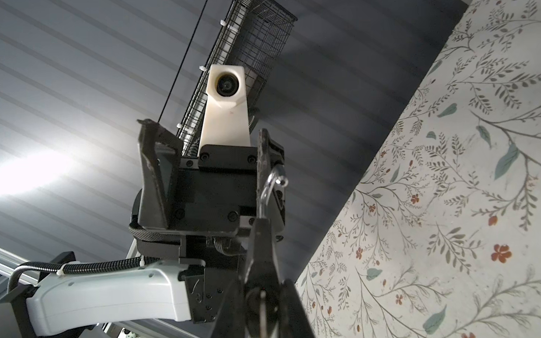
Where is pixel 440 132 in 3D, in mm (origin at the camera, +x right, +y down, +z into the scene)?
(251, -52, 370)

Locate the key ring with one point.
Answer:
(271, 180)

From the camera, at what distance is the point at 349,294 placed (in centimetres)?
41.2

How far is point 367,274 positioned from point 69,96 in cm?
66.9

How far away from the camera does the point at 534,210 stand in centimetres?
22.8

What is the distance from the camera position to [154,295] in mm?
281

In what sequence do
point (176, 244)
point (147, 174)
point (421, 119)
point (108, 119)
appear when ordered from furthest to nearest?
point (108, 119)
point (421, 119)
point (176, 244)
point (147, 174)

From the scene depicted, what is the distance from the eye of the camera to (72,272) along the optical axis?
0.300 meters

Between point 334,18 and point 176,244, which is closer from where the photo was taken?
point 176,244

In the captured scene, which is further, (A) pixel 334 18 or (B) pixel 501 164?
(A) pixel 334 18

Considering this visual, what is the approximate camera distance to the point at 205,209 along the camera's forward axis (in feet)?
0.618

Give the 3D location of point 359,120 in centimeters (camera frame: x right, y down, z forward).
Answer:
(19.4, -10.1, 54.5)

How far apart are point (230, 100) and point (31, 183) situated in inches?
25.83

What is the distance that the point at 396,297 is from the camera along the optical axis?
1.072 ft

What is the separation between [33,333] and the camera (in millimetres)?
286

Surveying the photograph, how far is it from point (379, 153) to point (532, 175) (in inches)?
10.30

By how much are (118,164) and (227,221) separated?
504 mm

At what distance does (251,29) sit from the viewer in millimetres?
478
